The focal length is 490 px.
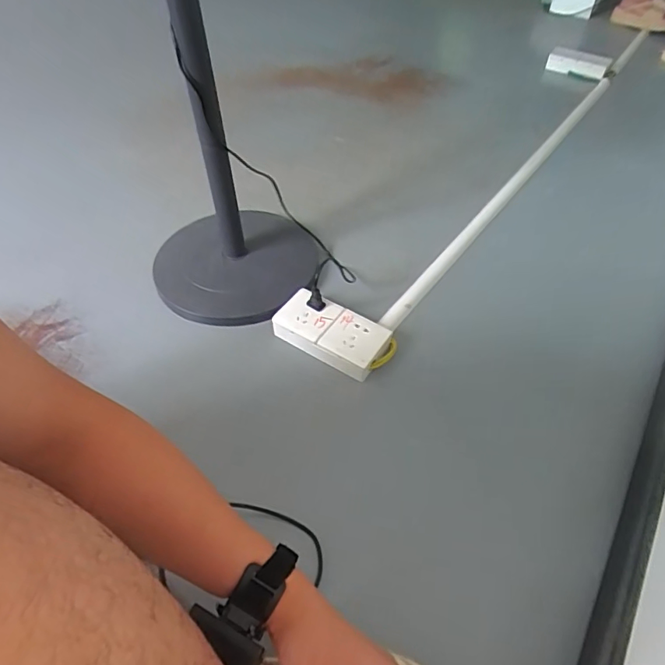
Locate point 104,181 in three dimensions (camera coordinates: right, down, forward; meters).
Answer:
(-0.395, -0.263, 0.844)

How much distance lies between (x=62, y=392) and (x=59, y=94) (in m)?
0.609

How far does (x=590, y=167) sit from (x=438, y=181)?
1.202ft

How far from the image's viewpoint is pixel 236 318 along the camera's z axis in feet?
2.643

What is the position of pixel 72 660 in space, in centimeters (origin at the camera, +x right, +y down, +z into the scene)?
(-9.8, 12.4, 18.3)

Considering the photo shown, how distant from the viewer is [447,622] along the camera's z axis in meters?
0.620

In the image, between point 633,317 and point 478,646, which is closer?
point 478,646

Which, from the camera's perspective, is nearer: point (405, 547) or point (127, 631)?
point (127, 631)

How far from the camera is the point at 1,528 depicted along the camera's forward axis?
0.160 meters

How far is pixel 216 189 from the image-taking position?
795mm

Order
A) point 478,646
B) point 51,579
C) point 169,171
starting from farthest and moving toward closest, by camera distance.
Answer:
point 169,171 > point 478,646 > point 51,579

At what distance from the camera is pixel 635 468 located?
0.635 m

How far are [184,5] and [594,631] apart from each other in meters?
0.829

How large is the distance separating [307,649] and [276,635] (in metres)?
0.030

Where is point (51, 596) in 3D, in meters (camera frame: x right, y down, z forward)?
(-0.101, 0.095, 0.176)

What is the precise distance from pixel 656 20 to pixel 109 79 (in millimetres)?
1853

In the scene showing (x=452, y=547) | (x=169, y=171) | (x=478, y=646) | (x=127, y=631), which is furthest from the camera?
(x=169, y=171)

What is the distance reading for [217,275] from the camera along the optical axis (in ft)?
2.835

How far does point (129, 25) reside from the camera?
625 mm

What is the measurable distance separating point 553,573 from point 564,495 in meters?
0.098

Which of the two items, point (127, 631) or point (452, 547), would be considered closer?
point (127, 631)

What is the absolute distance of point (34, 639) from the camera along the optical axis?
16.8cm

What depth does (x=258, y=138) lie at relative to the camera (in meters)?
1.258
